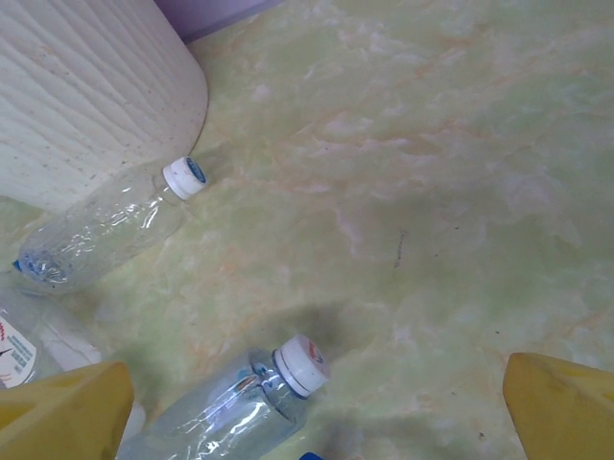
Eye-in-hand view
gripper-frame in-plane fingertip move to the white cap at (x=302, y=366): 0.2 inches to the left; 3.2 inches down
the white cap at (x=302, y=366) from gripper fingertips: 4.6 inches
